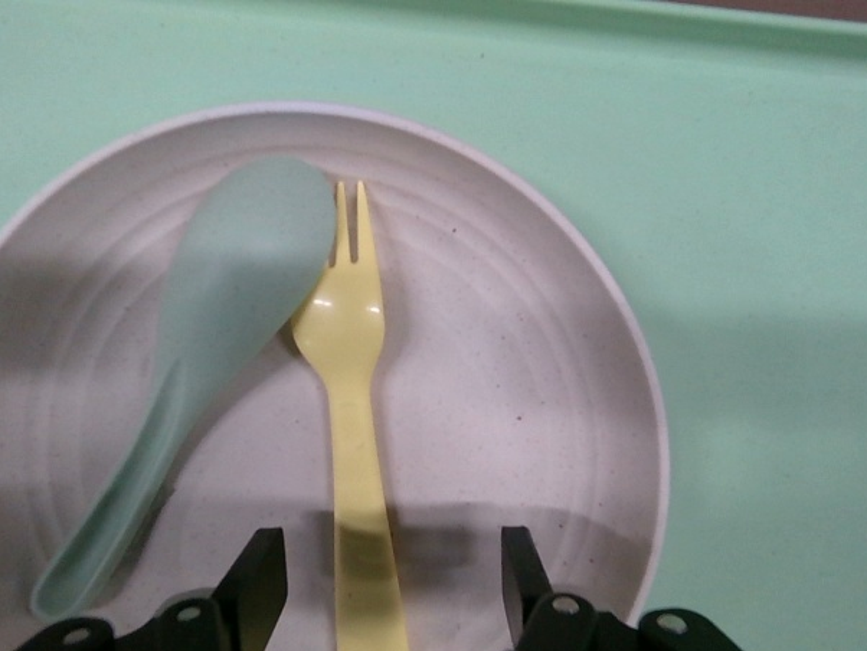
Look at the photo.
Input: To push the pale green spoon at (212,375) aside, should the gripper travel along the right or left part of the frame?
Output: Left.
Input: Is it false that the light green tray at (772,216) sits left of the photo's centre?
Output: Yes.
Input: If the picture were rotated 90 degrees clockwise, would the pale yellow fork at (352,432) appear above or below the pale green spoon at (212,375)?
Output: Below.
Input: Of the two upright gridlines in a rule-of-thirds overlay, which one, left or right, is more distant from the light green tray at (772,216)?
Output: Left.
